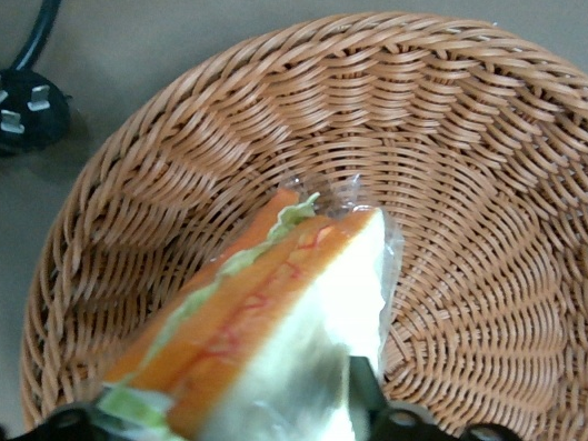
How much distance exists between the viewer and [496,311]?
0.705 ft

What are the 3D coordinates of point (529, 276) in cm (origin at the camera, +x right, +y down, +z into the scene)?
(11.8, 2.8, 21.7)

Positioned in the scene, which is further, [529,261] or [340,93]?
[529,261]

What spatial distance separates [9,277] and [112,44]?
0.414 ft

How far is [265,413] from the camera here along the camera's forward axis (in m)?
0.12

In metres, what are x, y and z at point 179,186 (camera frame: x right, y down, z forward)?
(-0.051, -0.015, 0.190)

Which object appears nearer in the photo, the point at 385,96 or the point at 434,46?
the point at 434,46

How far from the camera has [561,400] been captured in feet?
0.74

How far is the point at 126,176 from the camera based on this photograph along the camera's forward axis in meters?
0.16

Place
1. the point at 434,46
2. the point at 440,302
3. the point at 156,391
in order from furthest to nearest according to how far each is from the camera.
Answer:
the point at 440,302
the point at 434,46
the point at 156,391

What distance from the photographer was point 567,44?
0.23 m

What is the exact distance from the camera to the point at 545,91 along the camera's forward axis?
0.586 feet

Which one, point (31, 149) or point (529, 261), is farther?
point (529, 261)

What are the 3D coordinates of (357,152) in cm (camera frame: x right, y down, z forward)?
(3.1, -3.3, 21.1)

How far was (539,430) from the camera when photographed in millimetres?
226

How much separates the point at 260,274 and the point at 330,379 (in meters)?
0.04

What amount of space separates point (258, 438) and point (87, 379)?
0.10 meters

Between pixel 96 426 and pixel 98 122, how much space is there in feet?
0.49

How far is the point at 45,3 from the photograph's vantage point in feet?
0.67

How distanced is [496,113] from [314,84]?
0.08 m

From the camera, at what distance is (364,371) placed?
0.452 ft

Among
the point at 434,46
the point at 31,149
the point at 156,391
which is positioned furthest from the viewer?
the point at 31,149

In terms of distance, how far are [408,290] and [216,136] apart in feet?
0.39
